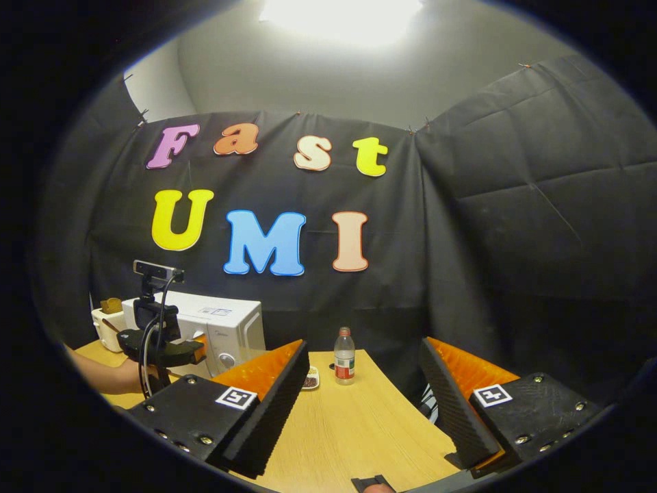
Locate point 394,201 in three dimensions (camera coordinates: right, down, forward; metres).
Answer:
(0.312, -0.247, 1.000)

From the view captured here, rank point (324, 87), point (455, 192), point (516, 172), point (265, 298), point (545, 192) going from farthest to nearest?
point (324, 87)
point (265, 298)
point (455, 192)
point (516, 172)
point (545, 192)

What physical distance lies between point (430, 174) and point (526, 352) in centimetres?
91.7

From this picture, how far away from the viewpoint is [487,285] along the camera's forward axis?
1.872 feet

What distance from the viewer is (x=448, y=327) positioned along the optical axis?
667 mm

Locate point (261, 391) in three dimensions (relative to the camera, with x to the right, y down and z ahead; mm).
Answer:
(-36, 76, 79)

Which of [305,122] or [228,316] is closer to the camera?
[228,316]

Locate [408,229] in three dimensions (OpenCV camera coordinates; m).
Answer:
(0.369, -0.093, 0.963)

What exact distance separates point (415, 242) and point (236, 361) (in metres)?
0.878

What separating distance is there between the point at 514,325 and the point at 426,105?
2.025m

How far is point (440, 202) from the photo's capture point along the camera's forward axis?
0.821m

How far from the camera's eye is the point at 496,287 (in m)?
0.529

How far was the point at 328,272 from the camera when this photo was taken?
91.3 cm

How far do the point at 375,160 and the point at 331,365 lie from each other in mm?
1079

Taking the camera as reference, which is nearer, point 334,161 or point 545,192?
point 545,192

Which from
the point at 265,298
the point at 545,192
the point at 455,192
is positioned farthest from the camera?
the point at 265,298

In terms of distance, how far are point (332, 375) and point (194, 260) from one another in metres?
0.747

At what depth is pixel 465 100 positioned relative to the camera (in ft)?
1.995

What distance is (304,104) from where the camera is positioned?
4.464 feet

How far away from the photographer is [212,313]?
51.4 cm

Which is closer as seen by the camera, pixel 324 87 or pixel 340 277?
pixel 340 277

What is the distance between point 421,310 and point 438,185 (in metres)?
0.649

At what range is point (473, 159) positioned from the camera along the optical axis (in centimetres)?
60.0
